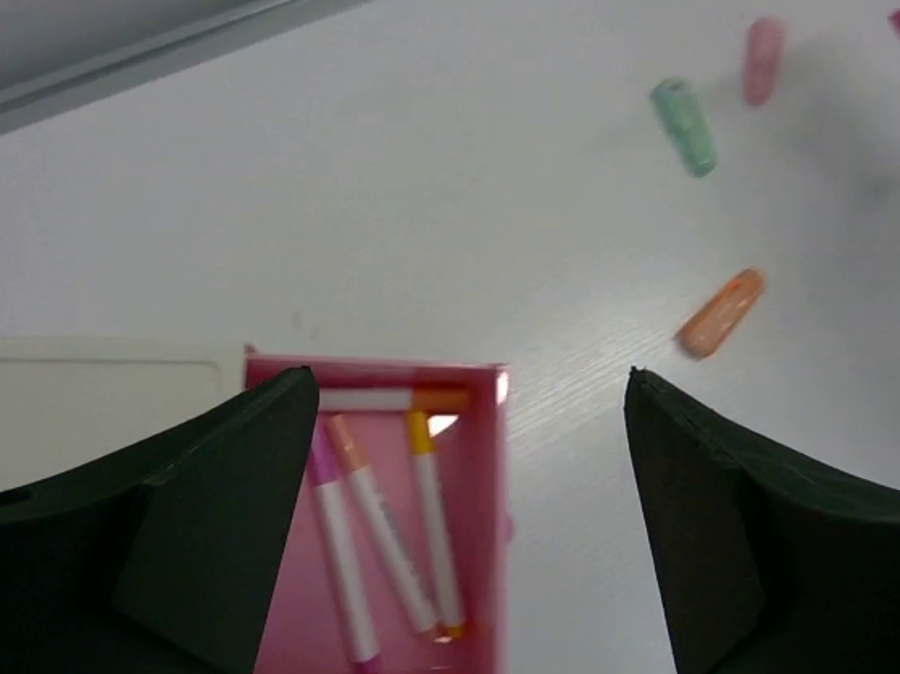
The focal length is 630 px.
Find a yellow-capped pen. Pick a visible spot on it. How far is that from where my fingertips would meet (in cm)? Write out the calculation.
Where the fingertips would meet: pixel (464, 383), depth ≈ 14.9 cm
Yellow-capped pen: pixel (425, 453), depth ≈ 33.0 cm
Forward = object depth - fingertip depth = 33.0 - 14.9 = 18.1 cm
Right of the fingertips ≈ -2.9 cm
Down from the fingertips ≈ 5.9 cm
Straight-line distance = √(forward² + right² + down²) = √(18.1² + (-2.9)² + 5.9²) = 19.3 cm
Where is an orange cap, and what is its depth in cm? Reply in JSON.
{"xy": [715, 321], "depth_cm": 46.4}
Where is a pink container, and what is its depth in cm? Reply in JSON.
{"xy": [302, 658], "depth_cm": 30.3}
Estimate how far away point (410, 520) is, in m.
0.33
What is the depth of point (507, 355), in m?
0.45
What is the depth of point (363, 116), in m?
0.48
